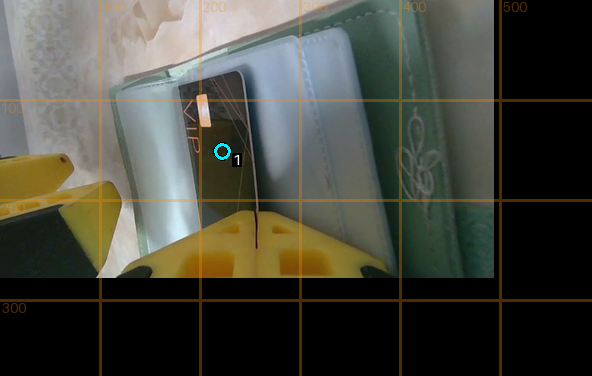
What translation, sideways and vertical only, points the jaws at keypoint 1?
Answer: 0.5 in to the left, 0.4 in up
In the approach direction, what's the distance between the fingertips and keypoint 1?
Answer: 0.9 in
